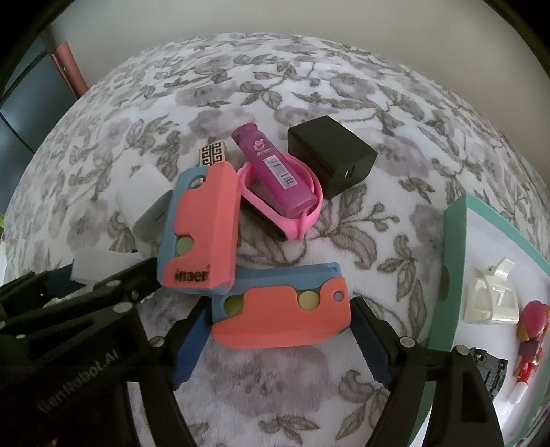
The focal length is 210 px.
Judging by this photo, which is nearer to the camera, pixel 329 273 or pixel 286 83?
pixel 329 273

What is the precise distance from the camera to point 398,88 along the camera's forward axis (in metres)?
0.197

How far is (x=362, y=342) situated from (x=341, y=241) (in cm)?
6.5

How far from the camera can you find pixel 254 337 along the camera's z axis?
0.095 metres

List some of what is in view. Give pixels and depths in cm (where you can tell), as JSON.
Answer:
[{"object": "teal-rimmed tray", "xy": [454, 268], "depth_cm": 10.2}, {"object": "coral-and-blue case", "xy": [280, 311], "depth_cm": 9.8}, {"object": "pink band", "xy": [305, 217]}]

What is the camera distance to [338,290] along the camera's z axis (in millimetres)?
100

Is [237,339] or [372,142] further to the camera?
[372,142]

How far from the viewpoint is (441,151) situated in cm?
15.8

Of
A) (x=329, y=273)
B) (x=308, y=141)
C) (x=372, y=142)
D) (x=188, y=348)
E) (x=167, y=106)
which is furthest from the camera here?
(x=167, y=106)

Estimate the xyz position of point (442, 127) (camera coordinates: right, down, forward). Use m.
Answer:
(0.199, -0.140, 0.170)

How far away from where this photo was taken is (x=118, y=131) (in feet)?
0.602

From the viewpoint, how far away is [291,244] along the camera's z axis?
13.1cm

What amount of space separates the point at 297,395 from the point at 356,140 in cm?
16.6

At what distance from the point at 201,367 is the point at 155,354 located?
55 mm

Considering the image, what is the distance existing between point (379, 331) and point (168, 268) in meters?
0.100

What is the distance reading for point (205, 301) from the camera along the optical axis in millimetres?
106

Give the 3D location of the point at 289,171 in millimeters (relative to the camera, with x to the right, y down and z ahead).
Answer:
(6, -41, 118)

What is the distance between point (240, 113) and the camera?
0.573ft
